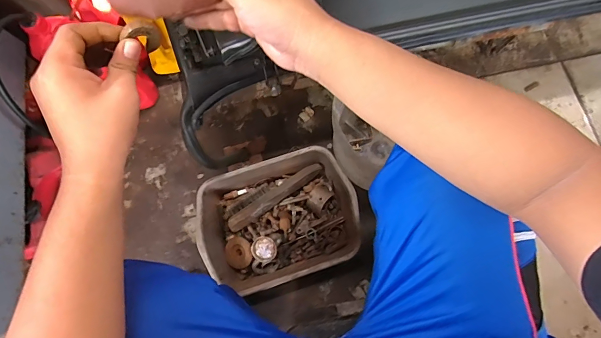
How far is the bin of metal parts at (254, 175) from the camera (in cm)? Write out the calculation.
Edges: (196, 247), (356, 192)
Actual size ≈ 39.4 cm
Apparent size = √((356 - 196)² + (247 - 192)²) = 169 px
Focal length ≈ 350 px
Distance = focal length · actual size / apparent size = 350 · 39.4 / 169 = 81.6 cm
